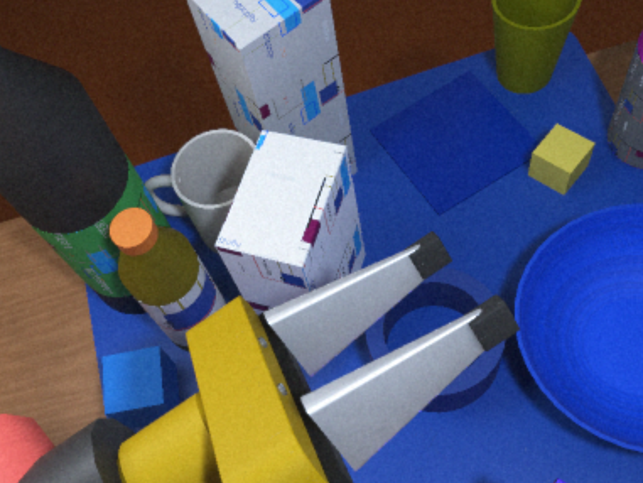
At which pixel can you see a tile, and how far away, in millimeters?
(454,142), 720 millimeters

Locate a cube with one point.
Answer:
(139, 385)

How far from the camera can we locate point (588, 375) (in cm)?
60.9

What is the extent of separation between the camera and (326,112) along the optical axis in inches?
24.52

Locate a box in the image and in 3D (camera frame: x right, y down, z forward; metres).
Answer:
[292, 222], at (-0.019, -0.012, 0.513)

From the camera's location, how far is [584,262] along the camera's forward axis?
634 mm

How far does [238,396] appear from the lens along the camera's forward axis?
29.2cm

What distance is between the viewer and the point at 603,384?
23.83 inches

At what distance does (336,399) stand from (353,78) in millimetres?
1505

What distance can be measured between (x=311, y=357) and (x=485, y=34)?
59.54 inches

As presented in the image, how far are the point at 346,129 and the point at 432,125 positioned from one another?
0.356ft

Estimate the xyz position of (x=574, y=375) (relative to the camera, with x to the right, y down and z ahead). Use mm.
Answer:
(189, 101, 607)

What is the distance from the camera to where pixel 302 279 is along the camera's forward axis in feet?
1.697

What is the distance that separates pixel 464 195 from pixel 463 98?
0.332 feet

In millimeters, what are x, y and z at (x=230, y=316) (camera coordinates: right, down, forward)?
(-39, 33, 338)

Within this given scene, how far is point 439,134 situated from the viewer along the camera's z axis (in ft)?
2.382

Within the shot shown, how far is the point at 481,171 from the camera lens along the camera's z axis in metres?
0.703
